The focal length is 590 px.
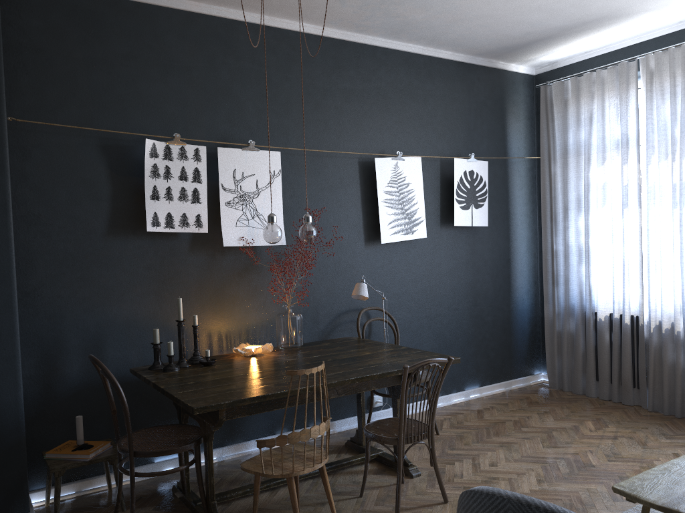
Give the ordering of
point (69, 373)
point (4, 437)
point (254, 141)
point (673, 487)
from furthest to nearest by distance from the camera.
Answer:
point (254, 141)
point (69, 373)
point (4, 437)
point (673, 487)

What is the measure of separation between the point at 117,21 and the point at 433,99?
8.33ft

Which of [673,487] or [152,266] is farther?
[152,266]

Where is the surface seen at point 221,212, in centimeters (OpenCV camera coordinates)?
(-79, -35, 386)

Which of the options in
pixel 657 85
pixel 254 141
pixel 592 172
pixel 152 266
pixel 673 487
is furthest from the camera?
pixel 592 172

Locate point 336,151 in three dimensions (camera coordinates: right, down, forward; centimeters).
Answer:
(-4, -83, 432)

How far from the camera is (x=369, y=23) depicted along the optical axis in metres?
4.29

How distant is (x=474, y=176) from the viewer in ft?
16.7

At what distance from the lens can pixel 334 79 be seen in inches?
174

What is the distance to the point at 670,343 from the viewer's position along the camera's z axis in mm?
4523

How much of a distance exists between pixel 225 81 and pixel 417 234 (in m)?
1.88

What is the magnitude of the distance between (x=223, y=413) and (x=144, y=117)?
76.8 inches

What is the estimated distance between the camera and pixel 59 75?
11.2ft

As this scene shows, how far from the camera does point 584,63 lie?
17.1ft

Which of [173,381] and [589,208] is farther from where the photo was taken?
[589,208]

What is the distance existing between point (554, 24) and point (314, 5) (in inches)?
73.3

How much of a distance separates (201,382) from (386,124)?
2606mm

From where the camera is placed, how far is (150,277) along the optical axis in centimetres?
371

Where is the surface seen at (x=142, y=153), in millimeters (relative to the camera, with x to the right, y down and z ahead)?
(-1236, -698, 3671)

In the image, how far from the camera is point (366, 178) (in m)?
4.60

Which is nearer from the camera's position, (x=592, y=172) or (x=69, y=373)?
(x=69, y=373)

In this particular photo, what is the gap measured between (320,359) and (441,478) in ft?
3.13

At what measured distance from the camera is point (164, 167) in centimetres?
365
